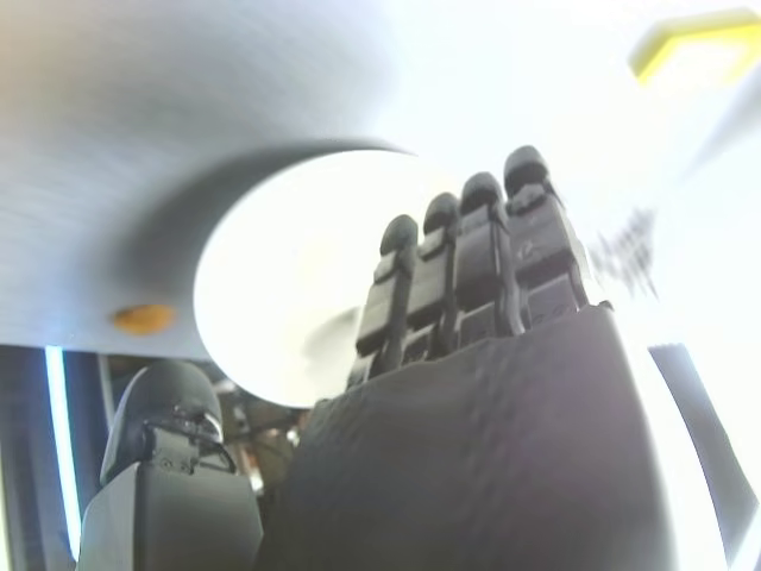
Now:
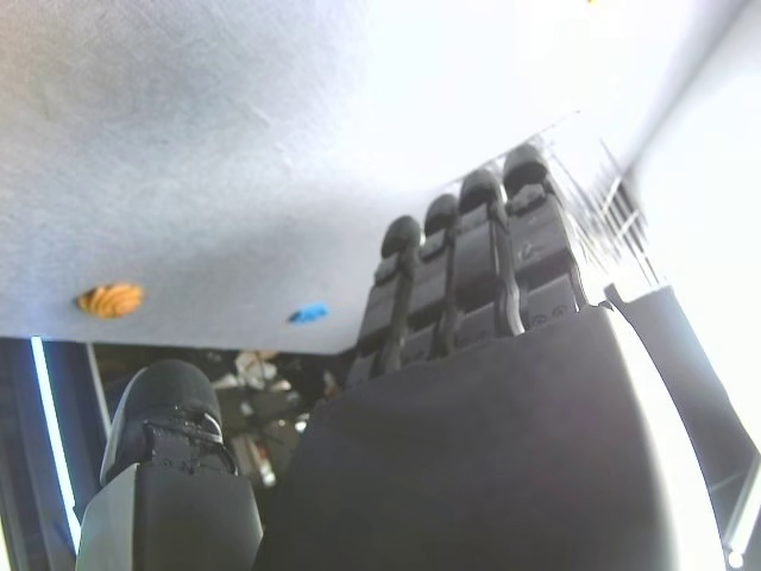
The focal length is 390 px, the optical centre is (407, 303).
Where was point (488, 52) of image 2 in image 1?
[525, 115]
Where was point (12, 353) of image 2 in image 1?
[25, 361]
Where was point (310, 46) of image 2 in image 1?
[367, 109]
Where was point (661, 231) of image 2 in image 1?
[670, 276]
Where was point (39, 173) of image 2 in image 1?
[101, 206]
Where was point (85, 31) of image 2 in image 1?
[169, 91]
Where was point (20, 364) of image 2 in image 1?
[31, 371]
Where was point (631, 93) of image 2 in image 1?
[651, 150]
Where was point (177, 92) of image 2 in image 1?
[241, 143]
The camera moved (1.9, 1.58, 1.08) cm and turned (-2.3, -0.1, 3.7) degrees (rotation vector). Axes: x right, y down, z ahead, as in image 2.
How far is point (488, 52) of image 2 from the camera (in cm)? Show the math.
Same point in image 1: (525, 115)
Lens distortion: small
Without the rotation = (525, 115) rotated by (2.3, 0.1, -3.7) degrees = (515, 88)
Shift in y = 88 - 52 = 36 px
Pixels from centre = 88 - 303 = -215 px
Depth = (focal length * move down - pixels from centre * move ahead) / shift = (390 * 1.58 - (-215) * 1.08) / 36 = (616.2 - (-232.2)) / 36 = 848.4 / 36 = 23.6 cm
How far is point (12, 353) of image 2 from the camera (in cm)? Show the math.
Same point in image 1: (25, 361)
Lens distortion: too large to triangulate
Depth by eye: about 49.7 cm
